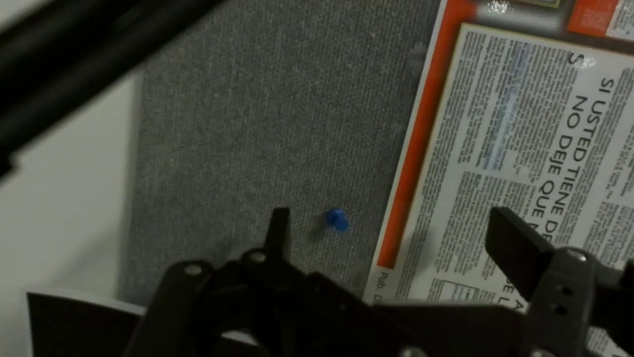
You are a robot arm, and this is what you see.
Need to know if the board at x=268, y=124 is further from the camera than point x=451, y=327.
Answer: Yes
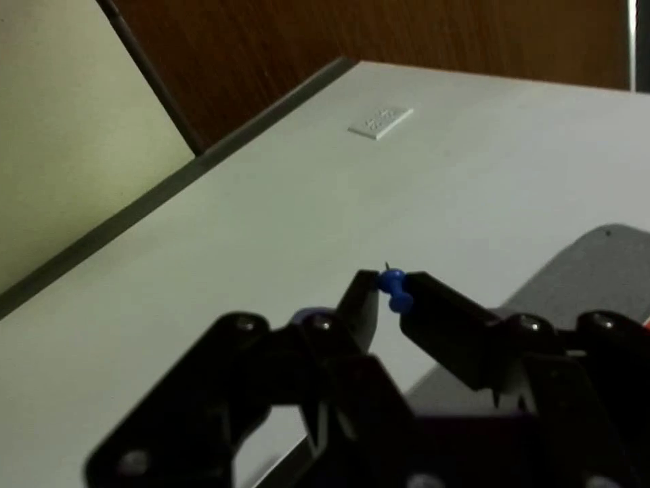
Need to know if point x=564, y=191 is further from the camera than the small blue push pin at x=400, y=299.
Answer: Yes
